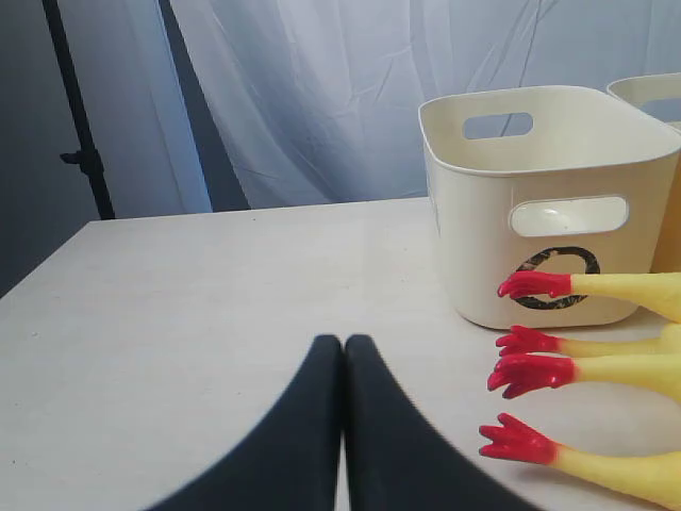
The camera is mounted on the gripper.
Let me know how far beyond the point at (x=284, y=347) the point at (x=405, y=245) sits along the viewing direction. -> 13.5 centimeters
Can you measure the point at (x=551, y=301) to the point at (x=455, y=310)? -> 8.3 centimeters
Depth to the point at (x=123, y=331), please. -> 49.1 centimeters
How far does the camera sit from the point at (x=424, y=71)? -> 75.4 centimeters
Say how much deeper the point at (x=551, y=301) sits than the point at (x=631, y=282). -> 7.8 centimeters
